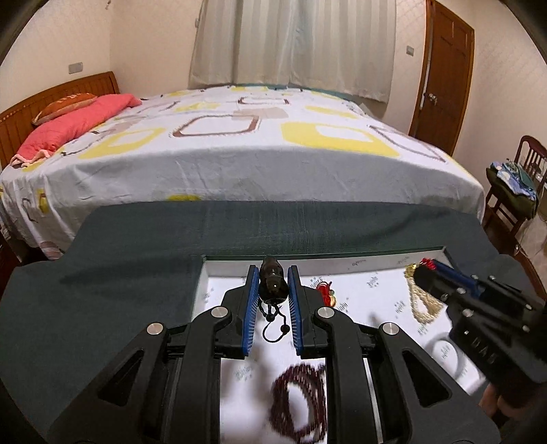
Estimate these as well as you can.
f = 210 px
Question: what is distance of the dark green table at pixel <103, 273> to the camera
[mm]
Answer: 216 millimeters, roughly.

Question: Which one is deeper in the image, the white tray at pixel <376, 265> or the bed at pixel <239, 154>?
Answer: My answer is the bed.

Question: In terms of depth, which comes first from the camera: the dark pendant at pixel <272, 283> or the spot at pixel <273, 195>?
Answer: The dark pendant at pixel <272, 283> is closer.

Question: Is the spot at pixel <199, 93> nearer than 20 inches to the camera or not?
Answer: no

